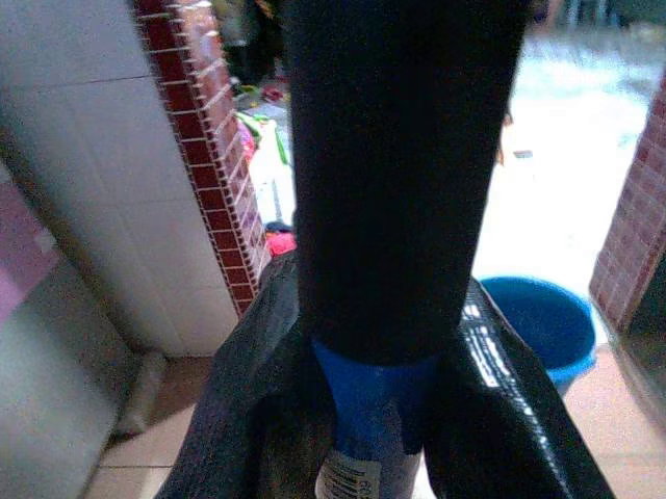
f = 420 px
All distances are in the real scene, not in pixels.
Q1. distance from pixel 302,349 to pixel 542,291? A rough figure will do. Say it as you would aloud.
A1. Thirty-eight inches

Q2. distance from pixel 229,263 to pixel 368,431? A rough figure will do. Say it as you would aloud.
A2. Thirty-five inches

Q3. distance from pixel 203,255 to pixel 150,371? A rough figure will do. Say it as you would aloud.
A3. Fourteen inches

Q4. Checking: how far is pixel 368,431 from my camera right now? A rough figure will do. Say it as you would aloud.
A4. Three inches

